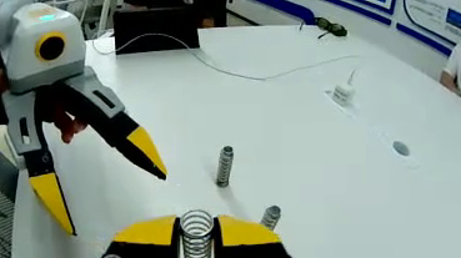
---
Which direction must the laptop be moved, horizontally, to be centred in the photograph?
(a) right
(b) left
a
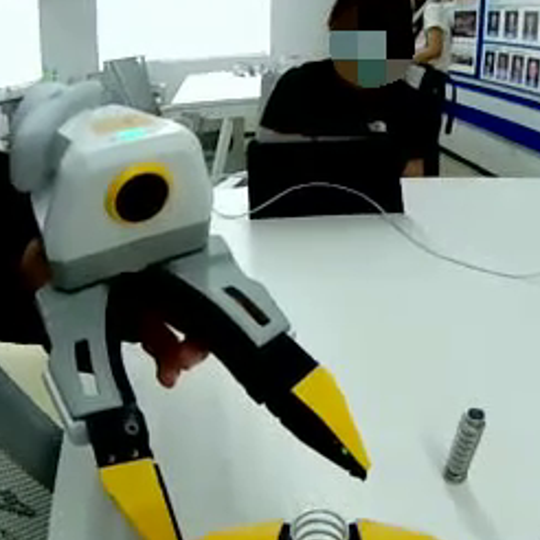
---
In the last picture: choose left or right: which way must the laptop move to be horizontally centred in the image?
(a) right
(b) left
b
